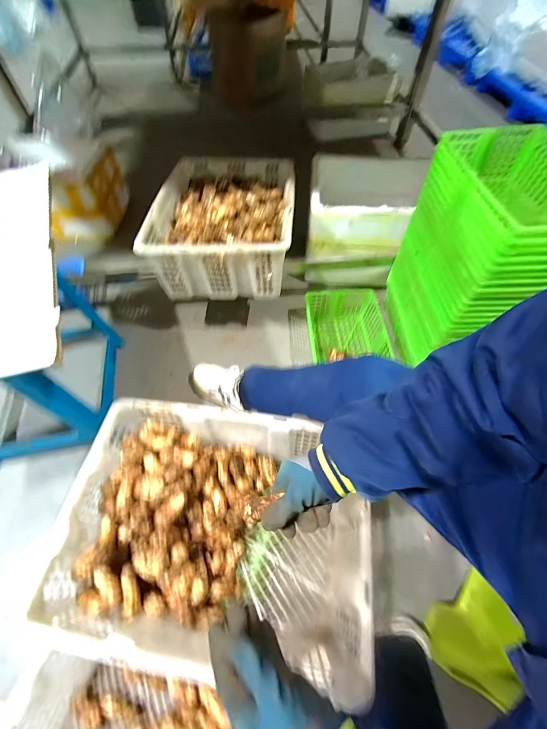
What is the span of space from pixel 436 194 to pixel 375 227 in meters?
0.254

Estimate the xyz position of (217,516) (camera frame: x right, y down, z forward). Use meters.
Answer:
(-0.104, 0.282, 0.567)

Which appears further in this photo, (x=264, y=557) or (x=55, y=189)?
(x=55, y=189)

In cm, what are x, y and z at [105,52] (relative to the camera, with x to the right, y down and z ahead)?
(-91.6, -169.4, 166.5)

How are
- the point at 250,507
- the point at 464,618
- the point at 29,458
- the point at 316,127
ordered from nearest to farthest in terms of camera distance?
the point at 250,507
the point at 464,618
the point at 29,458
the point at 316,127

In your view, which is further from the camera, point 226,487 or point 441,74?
point 441,74

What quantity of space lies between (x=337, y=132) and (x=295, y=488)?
172.1 cm

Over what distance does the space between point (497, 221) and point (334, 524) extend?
24.07 inches

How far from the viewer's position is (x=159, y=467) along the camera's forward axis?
549 millimetres

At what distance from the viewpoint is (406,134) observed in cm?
146.1

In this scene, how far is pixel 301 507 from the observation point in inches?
14.48

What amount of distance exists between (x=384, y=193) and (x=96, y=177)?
1003 mm

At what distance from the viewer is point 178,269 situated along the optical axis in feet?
2.389

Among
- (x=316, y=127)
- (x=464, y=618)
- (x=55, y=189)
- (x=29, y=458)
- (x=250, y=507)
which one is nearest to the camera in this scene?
(x=250, y=507)

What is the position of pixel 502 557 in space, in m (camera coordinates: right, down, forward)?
(0.270, 0.227, 0.360)

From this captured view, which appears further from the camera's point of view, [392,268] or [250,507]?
[392,268]

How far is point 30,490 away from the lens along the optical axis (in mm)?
765

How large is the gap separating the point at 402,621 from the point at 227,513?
1.234 ft

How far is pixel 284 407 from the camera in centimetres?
57.5

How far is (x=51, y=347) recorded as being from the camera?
1.404 ft

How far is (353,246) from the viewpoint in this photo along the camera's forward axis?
0.959 meters

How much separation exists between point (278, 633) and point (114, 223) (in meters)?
1.320

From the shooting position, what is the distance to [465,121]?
5.662 feet
